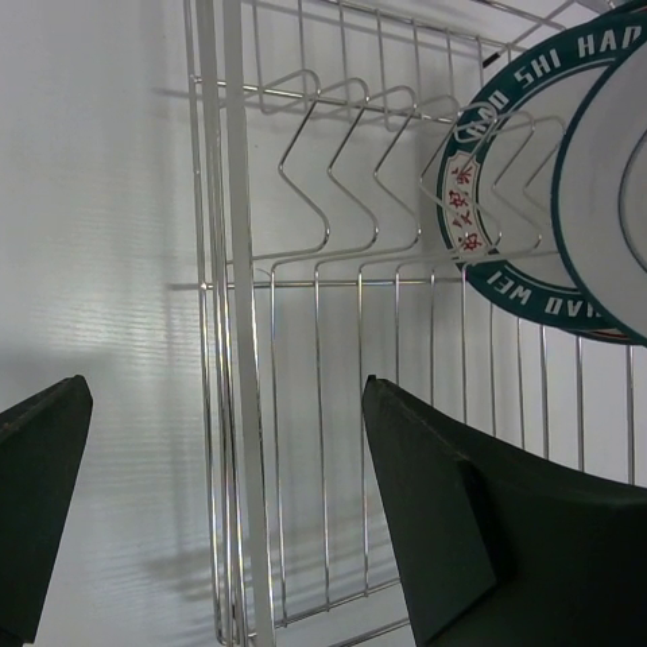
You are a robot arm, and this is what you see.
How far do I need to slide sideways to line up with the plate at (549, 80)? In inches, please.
right by 7.7 in
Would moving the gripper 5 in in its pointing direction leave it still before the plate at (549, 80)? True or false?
true
